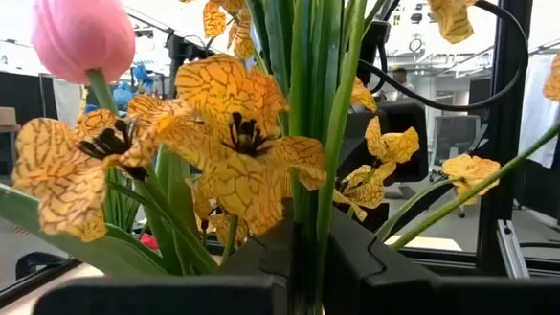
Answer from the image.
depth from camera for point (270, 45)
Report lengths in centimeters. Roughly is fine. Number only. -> 9
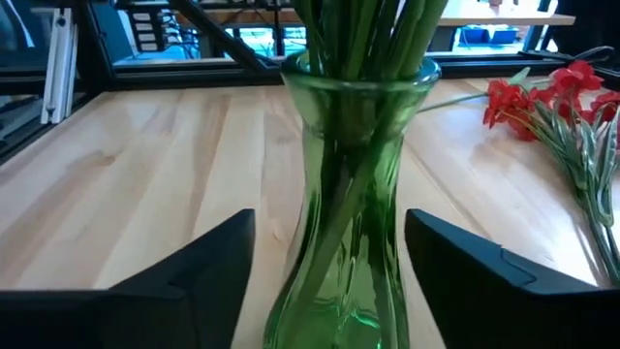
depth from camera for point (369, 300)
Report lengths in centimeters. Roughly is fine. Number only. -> 10
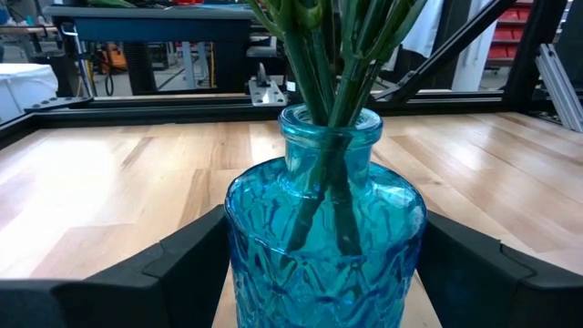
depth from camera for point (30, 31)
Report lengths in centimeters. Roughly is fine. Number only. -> 346
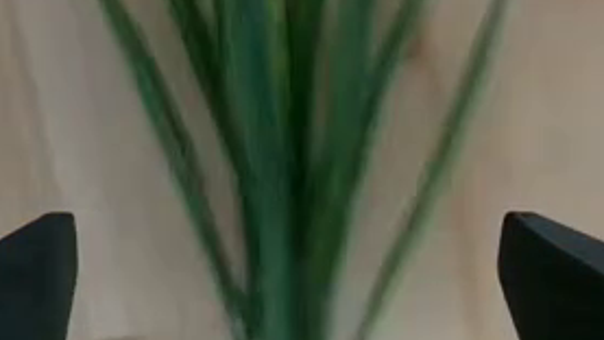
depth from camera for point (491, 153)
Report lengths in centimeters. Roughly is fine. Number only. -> 15
